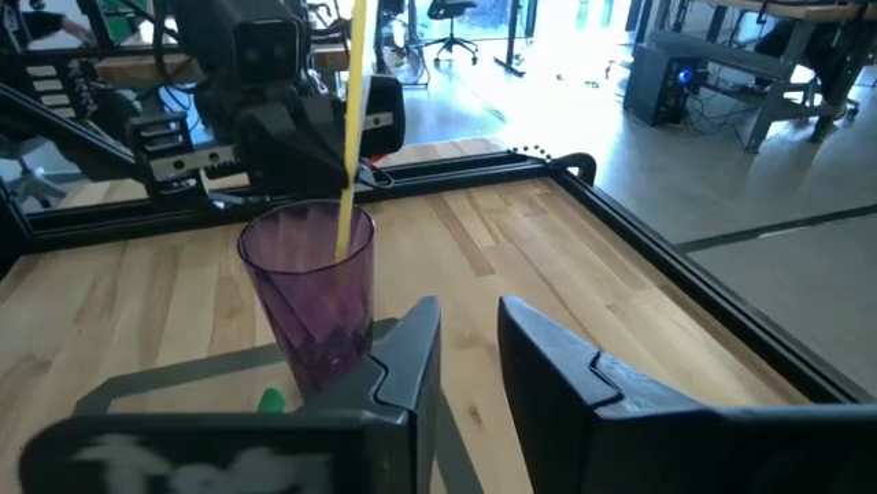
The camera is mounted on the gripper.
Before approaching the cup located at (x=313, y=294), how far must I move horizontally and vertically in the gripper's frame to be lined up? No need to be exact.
Left 0.09 m / down 0.07 m.
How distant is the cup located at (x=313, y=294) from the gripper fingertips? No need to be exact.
0.19 m.
